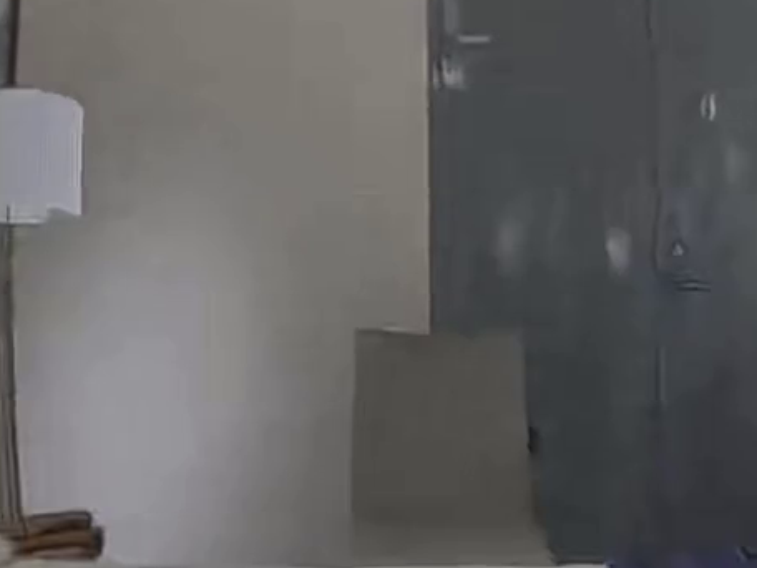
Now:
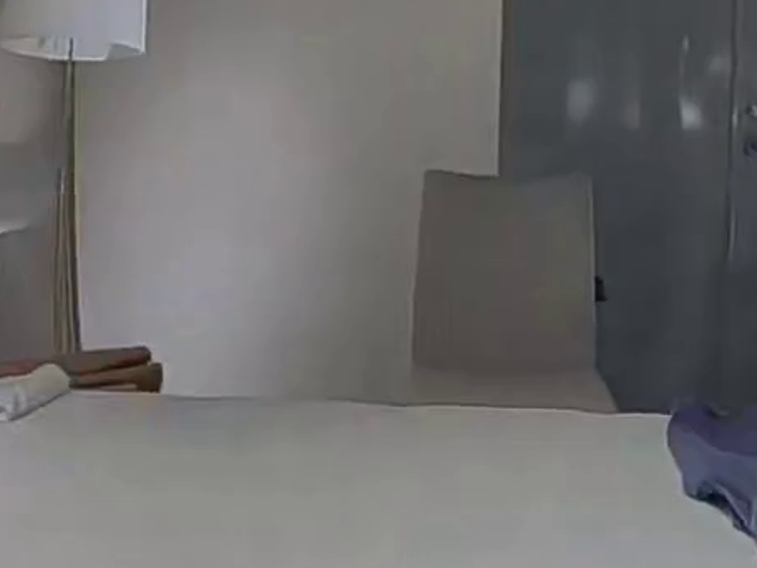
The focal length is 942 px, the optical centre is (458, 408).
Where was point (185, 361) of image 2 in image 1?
[125, 526]
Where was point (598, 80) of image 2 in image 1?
[525, 224]
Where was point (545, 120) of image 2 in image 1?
[473, 262]
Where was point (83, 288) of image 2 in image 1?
[24, 452]
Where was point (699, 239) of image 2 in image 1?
[630, 380]
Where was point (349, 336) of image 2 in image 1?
[288, 498]
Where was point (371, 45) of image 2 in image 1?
[301, 202]
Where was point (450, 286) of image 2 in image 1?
[386, 444]
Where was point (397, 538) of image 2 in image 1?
out of view
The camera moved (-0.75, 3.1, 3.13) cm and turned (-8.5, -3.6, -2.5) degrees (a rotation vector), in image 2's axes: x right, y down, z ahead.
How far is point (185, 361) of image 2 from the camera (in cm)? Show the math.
In image 1: (125, 526)
Lens distortion: too large to triangulate
Depth by eye ≈ 289.5 cm
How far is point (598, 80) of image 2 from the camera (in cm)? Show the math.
In image 1: (525, 224)
Lens distortion: too large to triangulate
Depth by eye ≈ 269.5 cm
